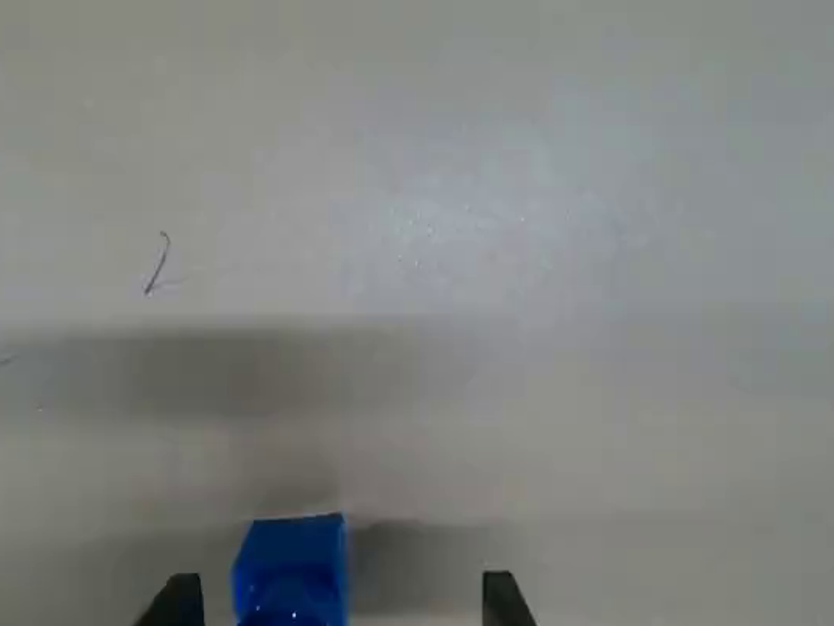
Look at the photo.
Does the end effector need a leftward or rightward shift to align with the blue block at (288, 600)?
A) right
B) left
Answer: B
